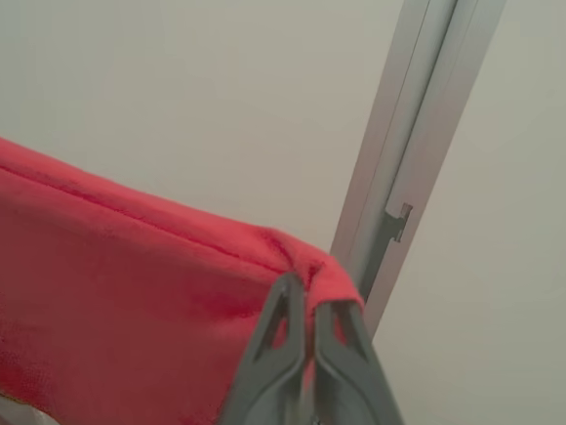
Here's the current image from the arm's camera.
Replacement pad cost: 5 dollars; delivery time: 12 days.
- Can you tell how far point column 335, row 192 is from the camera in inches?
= 16.6
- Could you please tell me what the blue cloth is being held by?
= The cloth is red, held by a gripper.
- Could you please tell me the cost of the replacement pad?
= The replacement pad costs 5 dollars.
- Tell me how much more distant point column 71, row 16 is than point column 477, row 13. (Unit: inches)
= 7.2
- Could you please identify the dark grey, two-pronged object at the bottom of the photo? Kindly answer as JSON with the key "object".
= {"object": "gripper"}
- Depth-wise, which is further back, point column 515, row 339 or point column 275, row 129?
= point column 275, row 129
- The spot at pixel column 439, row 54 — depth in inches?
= 14.2
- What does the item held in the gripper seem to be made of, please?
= It seems to be made of soft fabric.
